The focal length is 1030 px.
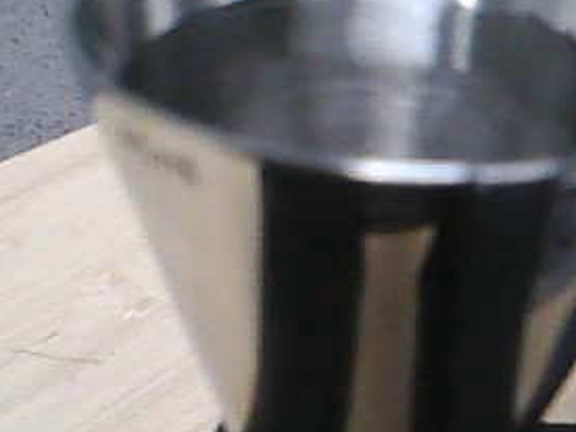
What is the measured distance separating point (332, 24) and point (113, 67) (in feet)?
0.08

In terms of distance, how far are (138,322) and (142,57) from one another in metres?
0.17

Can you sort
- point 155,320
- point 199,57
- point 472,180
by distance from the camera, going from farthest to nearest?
point 155,320
point 199,57
point 472,180

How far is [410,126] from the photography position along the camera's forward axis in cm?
9.7

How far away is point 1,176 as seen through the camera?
29.4cm

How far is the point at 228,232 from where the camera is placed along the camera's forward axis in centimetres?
6.1

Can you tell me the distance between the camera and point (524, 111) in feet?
0.32

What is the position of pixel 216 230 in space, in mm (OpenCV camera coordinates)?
(-4, 1, 62)

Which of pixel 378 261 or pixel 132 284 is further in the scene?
pixel 132 284

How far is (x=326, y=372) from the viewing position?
66 mm

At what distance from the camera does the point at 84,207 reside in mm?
283

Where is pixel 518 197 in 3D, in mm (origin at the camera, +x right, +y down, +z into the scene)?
(13, -1, 55)

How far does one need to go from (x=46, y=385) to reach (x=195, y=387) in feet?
0.10

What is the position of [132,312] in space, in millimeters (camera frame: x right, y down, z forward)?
(-37, 23, 252)

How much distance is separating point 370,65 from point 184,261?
3.8cm

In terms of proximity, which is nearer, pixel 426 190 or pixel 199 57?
pixel 426 190

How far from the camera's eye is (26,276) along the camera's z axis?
10.27 inches

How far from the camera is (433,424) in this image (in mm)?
69

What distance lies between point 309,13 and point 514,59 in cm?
2.0

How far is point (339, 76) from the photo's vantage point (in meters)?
0.10

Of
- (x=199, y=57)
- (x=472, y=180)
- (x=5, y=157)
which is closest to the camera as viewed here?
(x=472, y=180)

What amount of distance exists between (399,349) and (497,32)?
0.04 metres
